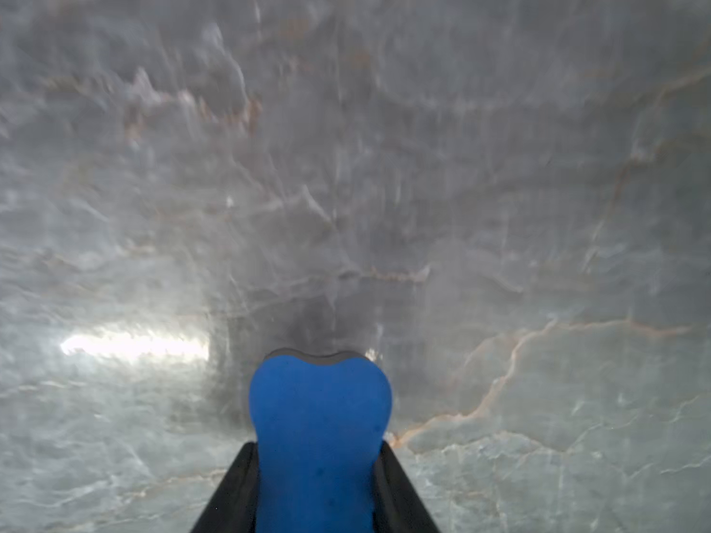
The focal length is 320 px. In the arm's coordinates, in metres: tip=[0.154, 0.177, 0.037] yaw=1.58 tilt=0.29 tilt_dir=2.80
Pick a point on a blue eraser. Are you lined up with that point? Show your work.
Blue eraser: pixel (319, 398)
Where the gripper would land: (312, 463)
Gap right in the picture ≈ 0.001 m
Gap up in the picture ≈ 0.023 m
Picture right, in the arm's axes = (cos(yaw), sin(yaw)) = (cos(1.58), sin(1.58)) = (-0.009, 1.000)
Picture up, in the arm's axes = (-sin(yaw), cos(yaw)) = (-1.000, -0.009)
Move = gap right · picture right + gap up · picture up = 0.001 · (-0.009, 1.000) + 0.023 · (-1.000, -0.009) = (-0.023, 0.001) m
Goal = tip + move = (0.154, 0.177) + (-0.023, 0.001) = (0.131, 0.178) m
Distance to move = √((-0.023)² + 0.001²) = 0.023 m
Lined up (within 0.02 m)? 0.023 ≥ 0.02, so no
